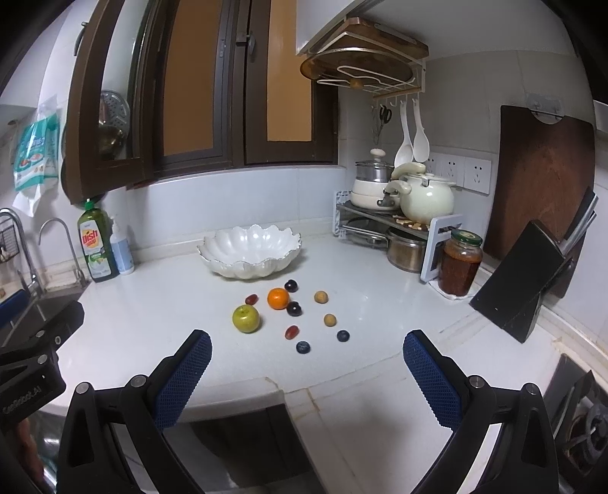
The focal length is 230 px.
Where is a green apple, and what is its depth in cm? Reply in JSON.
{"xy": [246, 316], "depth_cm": 37.6}
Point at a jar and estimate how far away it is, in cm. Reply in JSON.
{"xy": [461, 261], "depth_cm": 43.8}
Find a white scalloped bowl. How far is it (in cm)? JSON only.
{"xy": [239, 252], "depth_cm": 68.7}
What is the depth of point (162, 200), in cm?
62.1
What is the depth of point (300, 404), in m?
0.263
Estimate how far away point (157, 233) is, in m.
0.653
